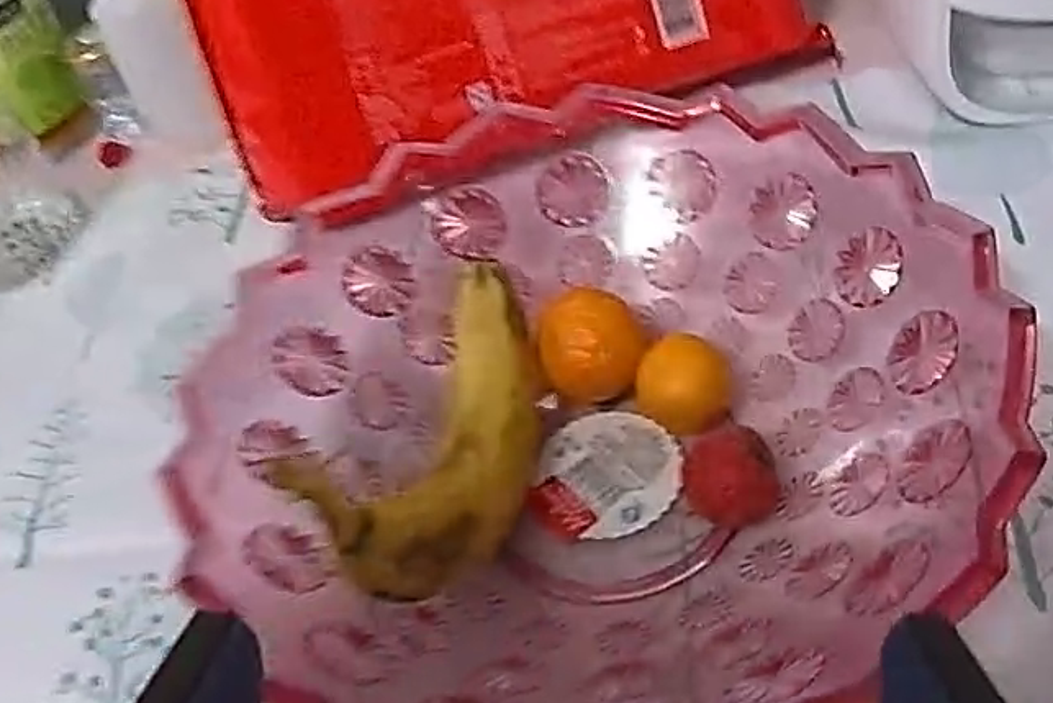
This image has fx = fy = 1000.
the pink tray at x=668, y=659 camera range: 28.3 centimetres
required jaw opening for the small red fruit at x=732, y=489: 3.1 centimetres
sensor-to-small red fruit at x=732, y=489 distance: 30.9 centimetres
